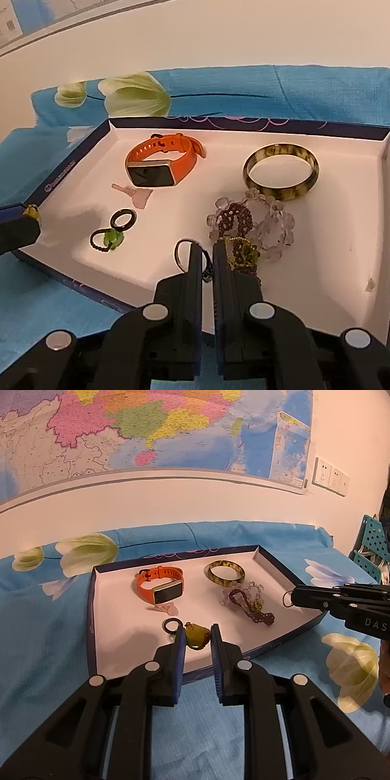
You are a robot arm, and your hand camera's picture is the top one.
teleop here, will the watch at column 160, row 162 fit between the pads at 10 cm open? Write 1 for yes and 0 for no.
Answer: 1
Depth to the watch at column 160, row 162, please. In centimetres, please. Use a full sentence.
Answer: The distance between the camera and the watch at column 160, row 162 comes out to 25.6 cm.
